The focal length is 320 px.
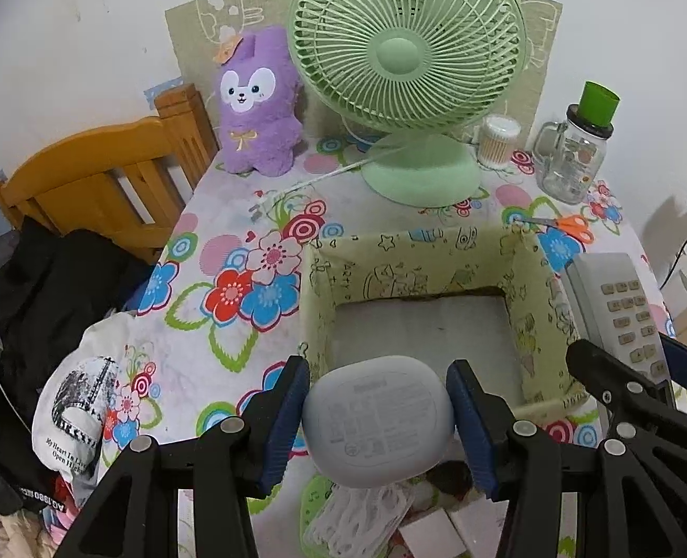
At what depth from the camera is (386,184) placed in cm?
41.6

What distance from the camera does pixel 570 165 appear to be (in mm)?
342

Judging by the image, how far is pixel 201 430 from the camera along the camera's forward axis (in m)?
0.265

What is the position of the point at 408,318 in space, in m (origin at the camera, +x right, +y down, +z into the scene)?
(0.062, 0.038, 0.306)

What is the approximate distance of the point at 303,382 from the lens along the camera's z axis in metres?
0.110

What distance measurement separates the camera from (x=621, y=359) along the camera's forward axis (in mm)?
95

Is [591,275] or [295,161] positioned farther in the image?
[295,161]

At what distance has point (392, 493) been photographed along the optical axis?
0.658ft

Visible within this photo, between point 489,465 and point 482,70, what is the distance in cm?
27.6

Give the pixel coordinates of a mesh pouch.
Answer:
[351, 528]

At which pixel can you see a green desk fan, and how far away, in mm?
(407, 67), 220 mm

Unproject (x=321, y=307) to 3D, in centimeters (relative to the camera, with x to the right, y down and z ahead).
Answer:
(-1.7, 2.1, 24.5)

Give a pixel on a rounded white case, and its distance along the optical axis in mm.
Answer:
[376, 426], 93 mm

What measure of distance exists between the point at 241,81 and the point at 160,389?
0.398 meters

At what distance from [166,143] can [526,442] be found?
2.052 ft

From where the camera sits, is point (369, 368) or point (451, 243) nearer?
point (369, 368)

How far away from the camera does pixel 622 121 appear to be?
369mm

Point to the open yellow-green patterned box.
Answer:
(420, 256)

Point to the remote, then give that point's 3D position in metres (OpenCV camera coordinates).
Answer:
(619, 303), at (0.125, 0.011, 0.107)

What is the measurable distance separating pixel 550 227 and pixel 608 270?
0.303 meters

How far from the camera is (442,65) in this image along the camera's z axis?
21.3cm

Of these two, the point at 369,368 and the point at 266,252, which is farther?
the point at 266,252
